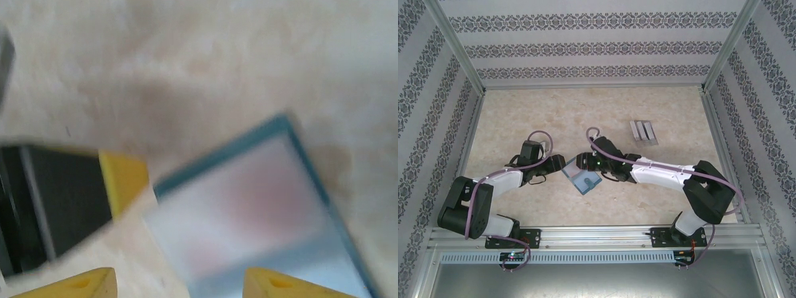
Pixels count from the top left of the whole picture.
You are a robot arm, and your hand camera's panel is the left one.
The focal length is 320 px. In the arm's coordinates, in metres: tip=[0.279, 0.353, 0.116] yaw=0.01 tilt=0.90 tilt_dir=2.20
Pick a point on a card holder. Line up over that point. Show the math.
Card holder: pixel (258, 209)
Spot straight below the gripper: (289, 263)
Error right in the image: about -0.016 m
Error up in the image: about 0.031 m
Image right, in the arm's axes = (cos(yaw), sin(yaw)) = (cos(0.01), sin(0.01)) = (1.000, 0.010)
Image up, in the arm's axes = (-sin(yaw), cos(yaw)) = (-0.010, 1.000)
Move = error right * image right + error up * image up = -0.016 * (1.000, 0.010) + 0.031 * (-0.010, 1.000) = (-0.016, 0.031) m
New position = tip + move = (0.279, 0.353) + (-0.016, 0.031) = (0.263, 0.384) m
Length of the move = sqrt((-0.016)^2 + 0.031^2) = 0.035 m
Lined up already (within 0.02 m)? 0.035 >= 0.02, so no
